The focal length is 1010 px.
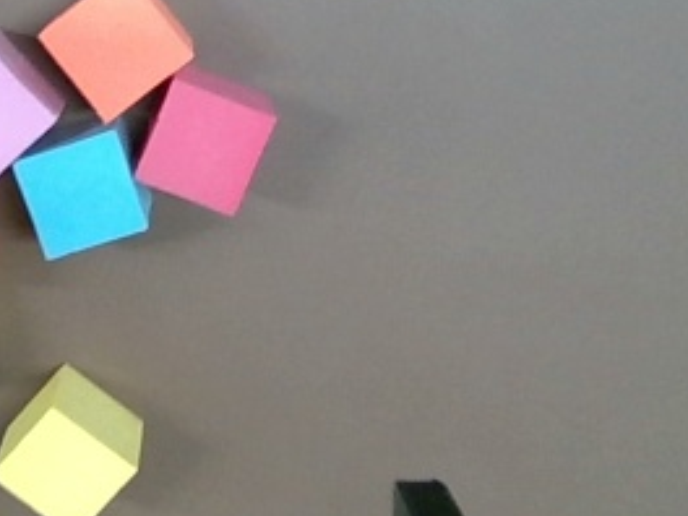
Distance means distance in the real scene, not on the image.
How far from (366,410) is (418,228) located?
123 mm

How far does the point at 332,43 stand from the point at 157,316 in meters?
0.198

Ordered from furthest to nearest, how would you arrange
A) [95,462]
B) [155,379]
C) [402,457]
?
[402,457] → [155,379] → [95,462]

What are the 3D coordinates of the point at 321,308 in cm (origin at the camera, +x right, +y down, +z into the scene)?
(-1.5, 3.0, 63.5)

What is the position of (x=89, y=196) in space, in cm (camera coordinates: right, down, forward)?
(-13.5, -3.2, 52.6)

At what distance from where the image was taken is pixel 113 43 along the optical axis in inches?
19.65

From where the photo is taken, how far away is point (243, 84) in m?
0.579

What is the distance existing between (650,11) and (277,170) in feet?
0.759

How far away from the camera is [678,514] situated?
0.719 metres

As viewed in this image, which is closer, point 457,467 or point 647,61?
point 647,61

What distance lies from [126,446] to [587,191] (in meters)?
0.313

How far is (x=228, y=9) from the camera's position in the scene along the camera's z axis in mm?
563

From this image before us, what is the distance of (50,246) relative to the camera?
532 mm

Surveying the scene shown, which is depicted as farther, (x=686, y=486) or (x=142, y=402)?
(x=686, y=486)

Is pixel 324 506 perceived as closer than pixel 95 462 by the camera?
No

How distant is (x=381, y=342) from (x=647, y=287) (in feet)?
0.539

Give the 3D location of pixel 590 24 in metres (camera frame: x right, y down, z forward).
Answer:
(0.140, -0.135, 0.598)

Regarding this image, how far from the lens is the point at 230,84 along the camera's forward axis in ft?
1.844

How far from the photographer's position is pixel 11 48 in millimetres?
533

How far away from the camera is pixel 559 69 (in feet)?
1.983

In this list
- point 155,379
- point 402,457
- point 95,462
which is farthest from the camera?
point 402,457

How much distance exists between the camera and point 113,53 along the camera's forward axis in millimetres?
501

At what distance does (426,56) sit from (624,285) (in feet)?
0.625
